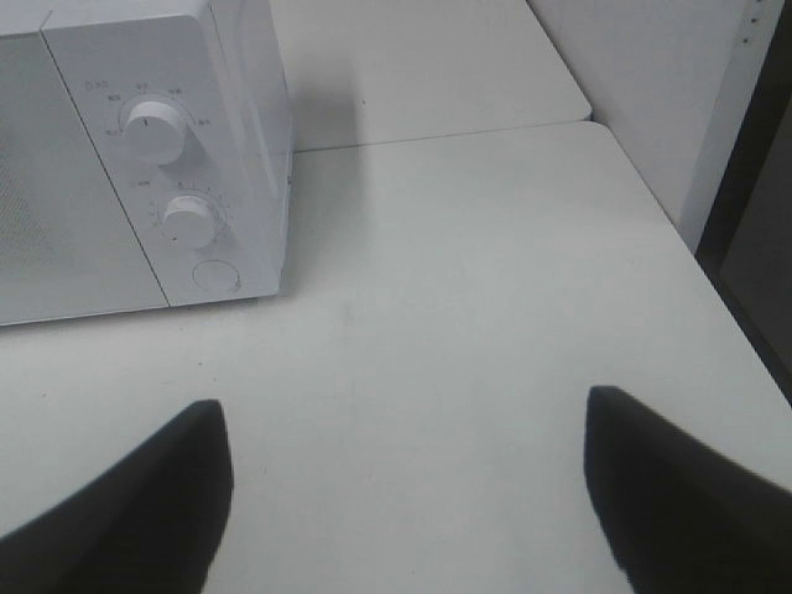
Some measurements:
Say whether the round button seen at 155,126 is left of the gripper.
yes

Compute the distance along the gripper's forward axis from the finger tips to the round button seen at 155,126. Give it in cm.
29.4

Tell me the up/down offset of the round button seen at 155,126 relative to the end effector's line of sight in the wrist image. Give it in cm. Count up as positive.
2.0

